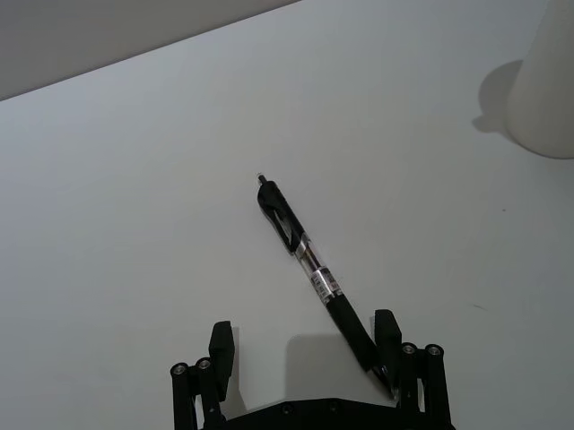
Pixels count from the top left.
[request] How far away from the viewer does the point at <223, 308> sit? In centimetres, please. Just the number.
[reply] 19.2
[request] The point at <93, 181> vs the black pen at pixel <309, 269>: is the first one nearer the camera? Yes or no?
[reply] No
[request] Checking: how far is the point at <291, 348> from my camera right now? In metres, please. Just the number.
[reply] 0.180
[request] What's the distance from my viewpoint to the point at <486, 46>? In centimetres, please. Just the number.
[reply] 28.3
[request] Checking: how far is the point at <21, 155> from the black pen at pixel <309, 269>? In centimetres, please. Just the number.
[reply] 22.6
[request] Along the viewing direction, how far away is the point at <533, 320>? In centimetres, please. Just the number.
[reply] 18.1
